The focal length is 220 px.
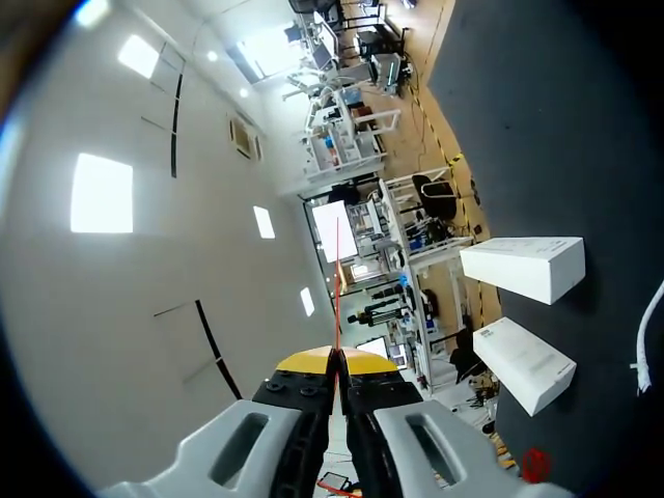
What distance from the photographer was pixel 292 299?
4.123 m

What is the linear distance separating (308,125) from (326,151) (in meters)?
2.281

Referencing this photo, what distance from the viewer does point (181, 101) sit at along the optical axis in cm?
169.2

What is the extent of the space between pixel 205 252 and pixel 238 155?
2054mm

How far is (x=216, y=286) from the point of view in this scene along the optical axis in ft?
6.778

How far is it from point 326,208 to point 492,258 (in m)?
2.086

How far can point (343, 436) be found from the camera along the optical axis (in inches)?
87.64

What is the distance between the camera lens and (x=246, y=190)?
3.308 meters

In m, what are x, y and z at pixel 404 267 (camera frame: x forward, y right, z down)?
(1.930, 0.606, 0.119)

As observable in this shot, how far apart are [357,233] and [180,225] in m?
1.867

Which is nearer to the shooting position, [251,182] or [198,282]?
[198,282]

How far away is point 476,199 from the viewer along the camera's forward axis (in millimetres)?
1521

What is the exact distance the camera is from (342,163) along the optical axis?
13.703 feet

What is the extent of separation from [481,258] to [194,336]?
2.059m

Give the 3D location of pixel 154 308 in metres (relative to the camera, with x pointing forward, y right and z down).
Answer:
(1.180, -1.386, 0.412)

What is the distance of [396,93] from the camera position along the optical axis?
7.369ft

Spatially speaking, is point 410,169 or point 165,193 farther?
point 410,169

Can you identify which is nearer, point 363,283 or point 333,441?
point 333,441

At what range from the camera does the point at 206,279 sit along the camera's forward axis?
1.943 metres

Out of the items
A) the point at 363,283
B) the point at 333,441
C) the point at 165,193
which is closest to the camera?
the point at 165,193

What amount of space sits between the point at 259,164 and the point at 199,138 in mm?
2023

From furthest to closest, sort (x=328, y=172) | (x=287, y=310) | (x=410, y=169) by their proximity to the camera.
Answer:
(x=328, y=172) > (x=287, y=310) > (x=410, y=169)

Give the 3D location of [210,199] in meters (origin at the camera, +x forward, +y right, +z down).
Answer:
(2.277, -1.548, -0.660)
